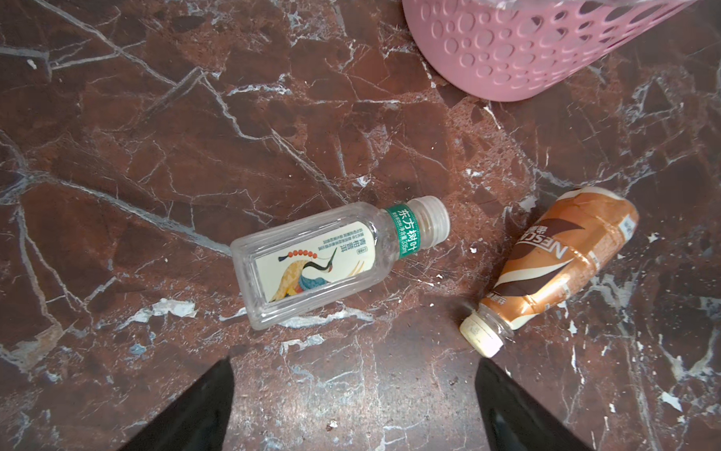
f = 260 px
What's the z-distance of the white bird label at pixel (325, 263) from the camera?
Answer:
0.171 metres
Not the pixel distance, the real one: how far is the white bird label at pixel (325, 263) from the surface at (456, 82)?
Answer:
0.213 metres
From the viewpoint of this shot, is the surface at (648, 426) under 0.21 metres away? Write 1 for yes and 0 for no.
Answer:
0
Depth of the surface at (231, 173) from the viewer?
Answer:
0.225 metres
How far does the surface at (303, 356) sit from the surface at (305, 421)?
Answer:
0.048 metres
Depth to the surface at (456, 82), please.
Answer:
0.261 metres
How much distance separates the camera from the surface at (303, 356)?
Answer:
0.221 metres
